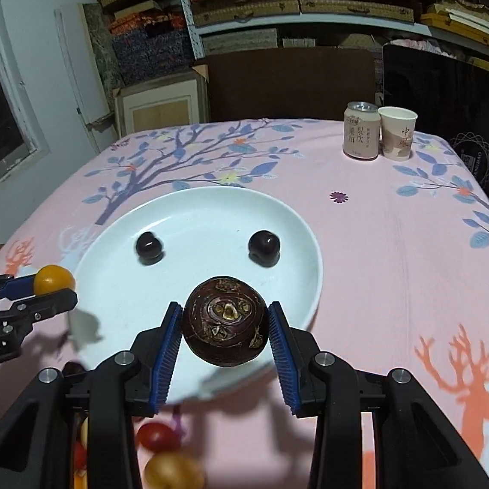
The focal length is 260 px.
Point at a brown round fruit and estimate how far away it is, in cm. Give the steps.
Pixel: (225, 320)
Opposite edges: (207, 362), (244, 282)
Apparent span = sqrt((244 - 207)^2 + (362 - 282)^2) = 88 px
Physical span: about 4.0 cm
Distance = focal length * physical span / apparent span = 260 * 4.0 / 88 = 11.8 cm
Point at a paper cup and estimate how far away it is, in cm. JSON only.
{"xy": [396, 119], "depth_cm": 32.6}
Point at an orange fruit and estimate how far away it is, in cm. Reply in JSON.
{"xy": [51, 278], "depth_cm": 17.8}
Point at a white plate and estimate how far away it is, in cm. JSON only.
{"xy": [203, 227], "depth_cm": 32.2}
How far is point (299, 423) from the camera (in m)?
0.156
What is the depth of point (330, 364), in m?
0.074
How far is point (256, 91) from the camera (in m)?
1.141
